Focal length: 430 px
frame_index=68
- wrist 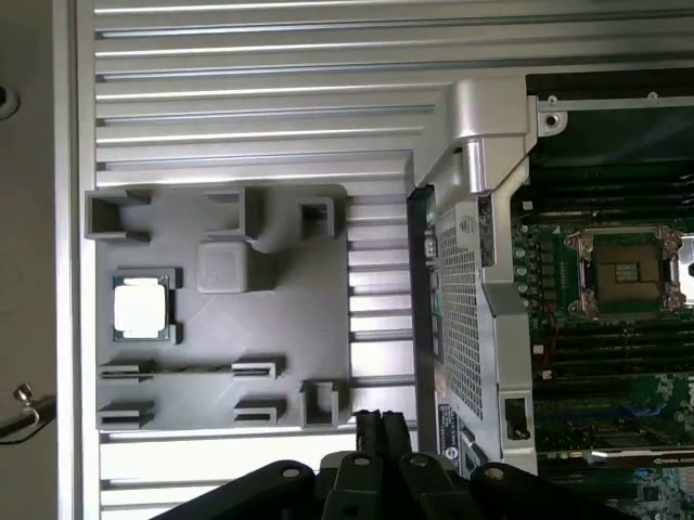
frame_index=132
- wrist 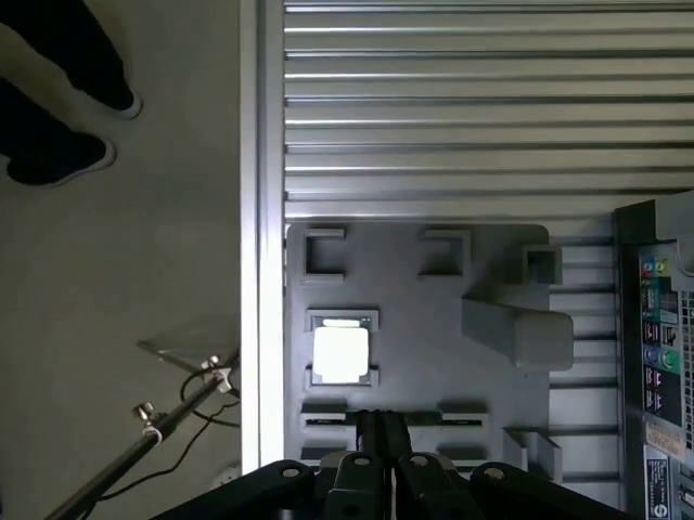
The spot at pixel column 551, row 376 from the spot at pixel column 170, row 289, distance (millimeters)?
1086
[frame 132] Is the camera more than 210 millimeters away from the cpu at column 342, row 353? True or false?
true
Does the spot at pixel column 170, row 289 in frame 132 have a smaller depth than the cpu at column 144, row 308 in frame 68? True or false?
false
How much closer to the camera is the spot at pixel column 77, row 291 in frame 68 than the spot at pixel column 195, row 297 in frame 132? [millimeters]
831
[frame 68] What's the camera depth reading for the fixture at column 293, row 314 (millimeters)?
367
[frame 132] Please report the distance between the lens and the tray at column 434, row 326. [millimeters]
351
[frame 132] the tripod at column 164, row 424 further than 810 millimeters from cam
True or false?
false
